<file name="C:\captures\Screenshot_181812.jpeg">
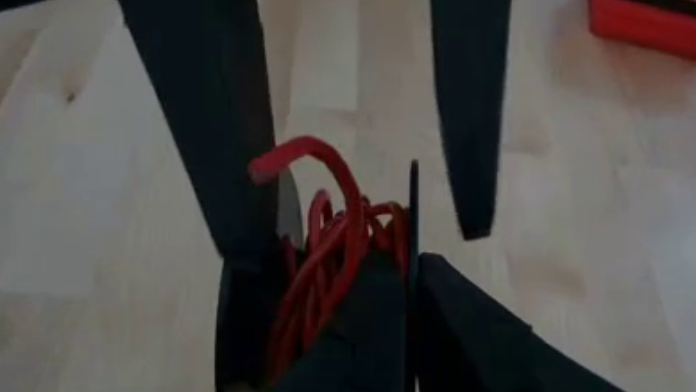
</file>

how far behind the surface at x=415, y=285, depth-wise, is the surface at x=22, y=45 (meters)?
0.282 meters
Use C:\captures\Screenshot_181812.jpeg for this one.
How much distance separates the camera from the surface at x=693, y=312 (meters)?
0.314 meters
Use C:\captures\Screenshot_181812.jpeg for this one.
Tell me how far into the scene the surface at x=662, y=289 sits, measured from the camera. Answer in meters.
0.320 meters
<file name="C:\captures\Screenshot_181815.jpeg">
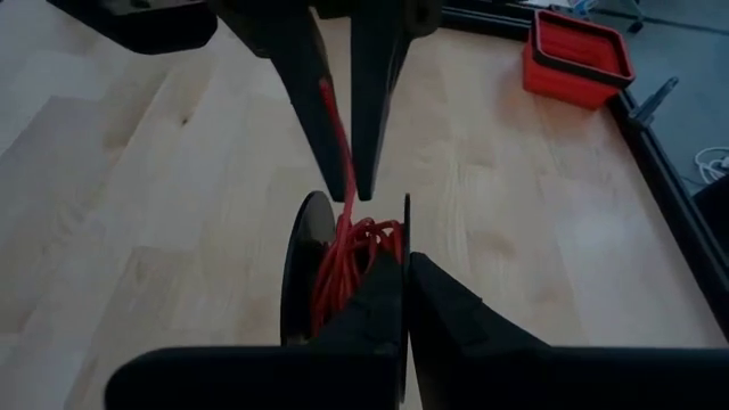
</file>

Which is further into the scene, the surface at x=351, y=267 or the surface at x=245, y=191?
the surface at x=245, y=191
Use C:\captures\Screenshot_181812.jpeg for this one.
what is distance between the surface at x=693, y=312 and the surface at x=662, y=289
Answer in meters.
0.019 meters
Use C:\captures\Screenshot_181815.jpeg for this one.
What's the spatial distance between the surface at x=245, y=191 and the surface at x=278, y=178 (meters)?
0.030 meters
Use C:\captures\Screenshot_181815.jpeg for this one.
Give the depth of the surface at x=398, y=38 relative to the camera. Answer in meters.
0.111 meters
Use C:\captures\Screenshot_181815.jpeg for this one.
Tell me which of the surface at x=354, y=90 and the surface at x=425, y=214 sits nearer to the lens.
the surface at x=354, y=90
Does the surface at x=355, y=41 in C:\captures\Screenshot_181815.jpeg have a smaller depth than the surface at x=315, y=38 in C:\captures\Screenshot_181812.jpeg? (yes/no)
yes
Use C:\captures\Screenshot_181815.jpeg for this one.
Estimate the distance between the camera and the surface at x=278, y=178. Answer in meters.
0.319 meters
